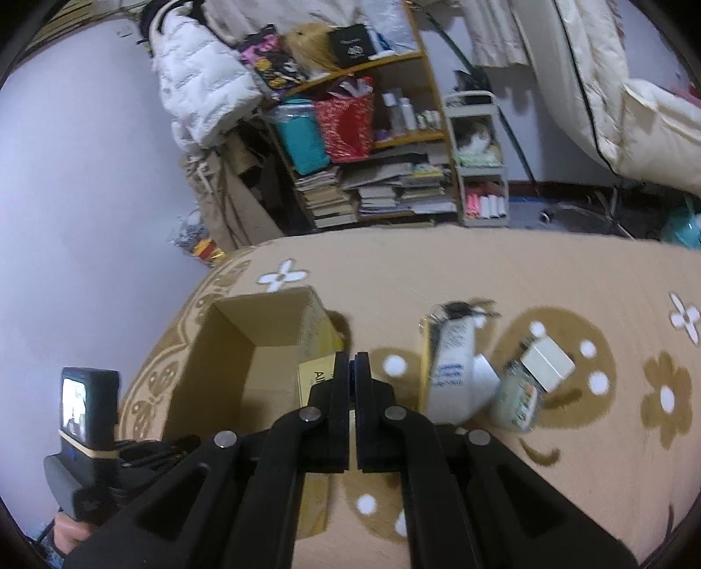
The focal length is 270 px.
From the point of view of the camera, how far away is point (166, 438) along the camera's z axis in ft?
0.651

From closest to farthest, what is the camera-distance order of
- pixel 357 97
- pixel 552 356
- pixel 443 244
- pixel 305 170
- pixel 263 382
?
pixel 552 356 < pixel 263 382 < pixel 443 244 < pixel 357 97 < pixel 305 170

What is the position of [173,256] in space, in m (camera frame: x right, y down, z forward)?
(-0.883, -0.172, 1.149)

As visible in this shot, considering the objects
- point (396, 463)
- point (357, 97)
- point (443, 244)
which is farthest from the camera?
point (357, 97)

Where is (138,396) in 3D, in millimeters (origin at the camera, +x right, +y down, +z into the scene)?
(-447, 224, 410)

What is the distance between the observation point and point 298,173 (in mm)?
1085

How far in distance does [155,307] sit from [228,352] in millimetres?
1092

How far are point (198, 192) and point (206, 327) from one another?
103.6cm

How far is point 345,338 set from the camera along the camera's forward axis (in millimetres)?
348

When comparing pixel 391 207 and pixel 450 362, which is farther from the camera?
pixel 391 207

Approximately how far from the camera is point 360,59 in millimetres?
678

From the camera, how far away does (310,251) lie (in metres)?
0.525

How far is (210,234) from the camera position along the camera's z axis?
1146 millimetres

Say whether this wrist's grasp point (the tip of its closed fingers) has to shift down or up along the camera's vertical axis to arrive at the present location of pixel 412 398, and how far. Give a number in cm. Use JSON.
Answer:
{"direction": "down", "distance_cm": 7.9}

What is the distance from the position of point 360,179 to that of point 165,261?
1.012 m

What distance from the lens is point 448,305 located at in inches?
12.65

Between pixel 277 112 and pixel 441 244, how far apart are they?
34.11 inches

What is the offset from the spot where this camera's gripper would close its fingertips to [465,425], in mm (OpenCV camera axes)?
(115, 99, 99)

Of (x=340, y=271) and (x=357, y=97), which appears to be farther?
(x=357, y=97)

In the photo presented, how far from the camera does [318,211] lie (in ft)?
3.944

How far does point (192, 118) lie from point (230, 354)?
79.9cm

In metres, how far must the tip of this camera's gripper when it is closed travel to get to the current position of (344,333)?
0.227

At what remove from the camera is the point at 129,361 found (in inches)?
37.12

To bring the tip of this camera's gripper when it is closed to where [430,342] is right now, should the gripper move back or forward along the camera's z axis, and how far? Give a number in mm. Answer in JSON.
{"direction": "forward", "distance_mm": 135}

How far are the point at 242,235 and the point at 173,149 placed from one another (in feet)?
2.111

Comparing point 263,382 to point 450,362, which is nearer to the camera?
point 450,362

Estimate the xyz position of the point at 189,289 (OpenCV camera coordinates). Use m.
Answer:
(-0.835, -0.007, 1.240)
